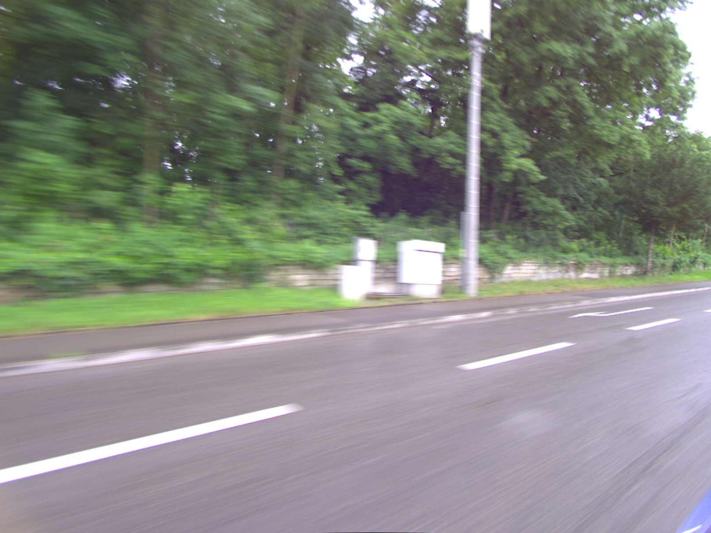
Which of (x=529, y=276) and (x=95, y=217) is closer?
(x=95, y=217)

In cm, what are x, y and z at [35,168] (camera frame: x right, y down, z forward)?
(-735, -218, 1052)

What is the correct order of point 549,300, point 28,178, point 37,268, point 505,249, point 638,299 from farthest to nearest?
point 505,249 > point 638,299 > point 549,300 > point 28,178 > point 37,268

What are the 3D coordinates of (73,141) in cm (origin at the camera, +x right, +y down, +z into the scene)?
(-779, -332, 1257)

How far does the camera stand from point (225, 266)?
1205 centimetres

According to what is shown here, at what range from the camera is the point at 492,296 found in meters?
15.8

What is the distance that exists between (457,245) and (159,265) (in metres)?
11.8

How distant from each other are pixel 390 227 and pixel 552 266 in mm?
9353

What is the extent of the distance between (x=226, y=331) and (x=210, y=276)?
391 centimetres

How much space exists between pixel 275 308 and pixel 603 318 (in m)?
8.37

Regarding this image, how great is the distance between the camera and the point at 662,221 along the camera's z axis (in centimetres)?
2664

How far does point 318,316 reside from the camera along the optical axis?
1048 centimetres

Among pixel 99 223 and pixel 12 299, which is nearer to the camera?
pixel 12 299

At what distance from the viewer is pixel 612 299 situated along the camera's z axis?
52.6ft

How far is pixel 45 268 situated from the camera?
9.59 meters

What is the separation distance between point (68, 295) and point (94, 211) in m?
2.99

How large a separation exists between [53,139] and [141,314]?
17.9ft

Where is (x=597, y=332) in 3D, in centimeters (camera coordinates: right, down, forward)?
(503, 133, 896)

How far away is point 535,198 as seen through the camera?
21147 millimetres

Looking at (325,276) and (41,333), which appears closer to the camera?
(41,333)

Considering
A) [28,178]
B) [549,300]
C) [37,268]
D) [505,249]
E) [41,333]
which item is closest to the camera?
[41,333]

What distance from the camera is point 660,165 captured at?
2628 centimetres

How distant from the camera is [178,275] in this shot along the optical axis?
11231 mm
